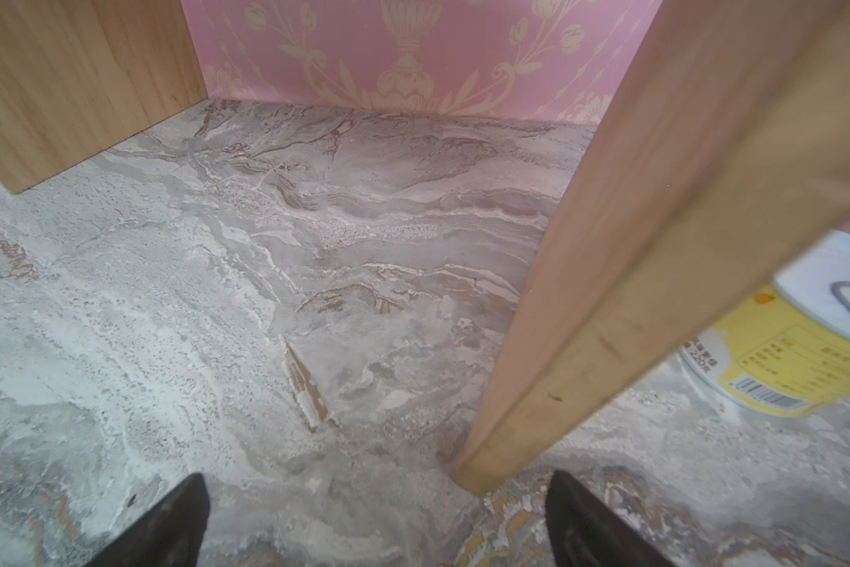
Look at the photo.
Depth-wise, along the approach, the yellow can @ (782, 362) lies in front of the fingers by 7 centimetres.
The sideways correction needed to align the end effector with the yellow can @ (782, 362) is 20 centimetres to the right.
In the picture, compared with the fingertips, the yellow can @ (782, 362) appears higher.
